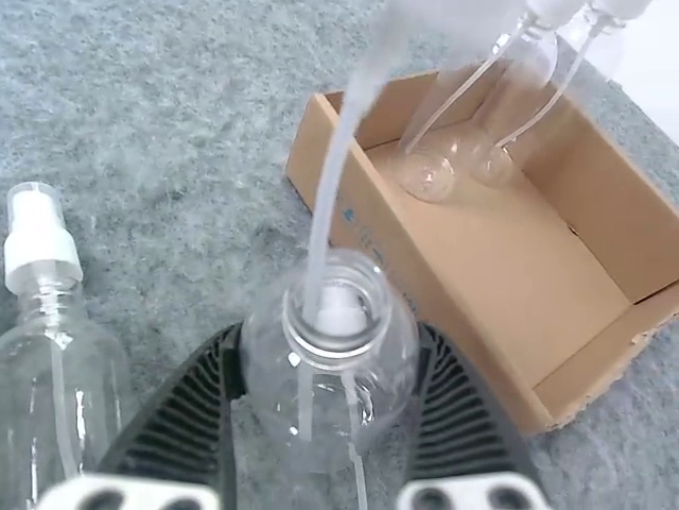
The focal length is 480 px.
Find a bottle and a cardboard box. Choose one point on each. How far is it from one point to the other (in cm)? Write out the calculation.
Bottle: at (329, 381), depth ≈ 11.3 cm
Cardboard box: at (547, 273), depth ≈ 26.3 cm
Gap in the image plane ≈ 11.5 cm
Depth gap = 26.3 − 11.3 = 15.0 cm
Distance = √(gap in the image plane² + depth gap²) = √(11.5² + 15.0²) = 18.9 cm
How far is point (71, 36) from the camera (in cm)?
24.3
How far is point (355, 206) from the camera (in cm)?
19.5
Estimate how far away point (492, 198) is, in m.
0.279
